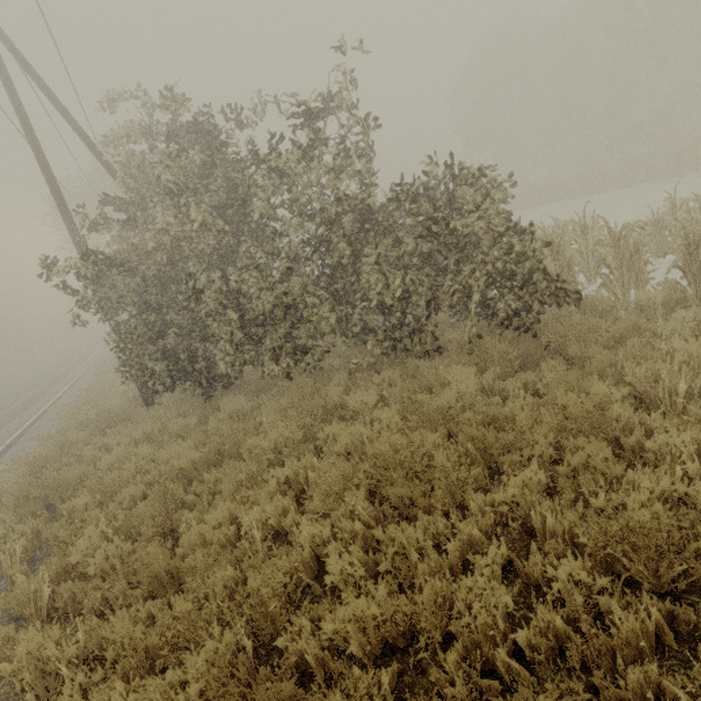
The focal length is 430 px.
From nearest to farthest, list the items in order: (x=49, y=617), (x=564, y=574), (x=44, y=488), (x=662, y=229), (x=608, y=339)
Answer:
1. (x=564, y=574)
2. (x=49, y=617)
3. (x=608, y=339)
4. (x=44, y=488)
5. (x=662, y=229)

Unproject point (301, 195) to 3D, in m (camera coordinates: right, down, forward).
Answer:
(-0.81, -2.62, 7.49)

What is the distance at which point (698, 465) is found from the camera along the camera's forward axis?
349 centimetres

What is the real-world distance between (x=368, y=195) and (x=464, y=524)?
6.03 metres

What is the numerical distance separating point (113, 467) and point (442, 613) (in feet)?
25.7

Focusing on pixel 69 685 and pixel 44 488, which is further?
pixel 44 488

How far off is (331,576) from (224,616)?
1018mm

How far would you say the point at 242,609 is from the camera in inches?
146

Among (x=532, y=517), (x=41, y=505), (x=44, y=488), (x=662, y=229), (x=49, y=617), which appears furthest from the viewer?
(x=662, y=229)

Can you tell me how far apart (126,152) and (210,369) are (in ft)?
18.2

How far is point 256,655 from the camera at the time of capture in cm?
368

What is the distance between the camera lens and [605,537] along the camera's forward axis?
3054 mm

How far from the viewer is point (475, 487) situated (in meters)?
4.64

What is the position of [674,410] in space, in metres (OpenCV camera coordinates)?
(3.49, 0.64, 4.47)

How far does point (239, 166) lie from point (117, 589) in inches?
310

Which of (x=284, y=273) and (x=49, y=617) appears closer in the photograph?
(x=49, y=617)

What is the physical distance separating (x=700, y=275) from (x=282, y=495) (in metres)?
6.97

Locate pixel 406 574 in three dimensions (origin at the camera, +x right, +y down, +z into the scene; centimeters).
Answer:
(50, 198, 377)

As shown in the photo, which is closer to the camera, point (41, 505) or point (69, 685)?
point (69, 685)

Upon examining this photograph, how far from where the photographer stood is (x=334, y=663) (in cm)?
325

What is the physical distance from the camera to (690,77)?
2710 cm
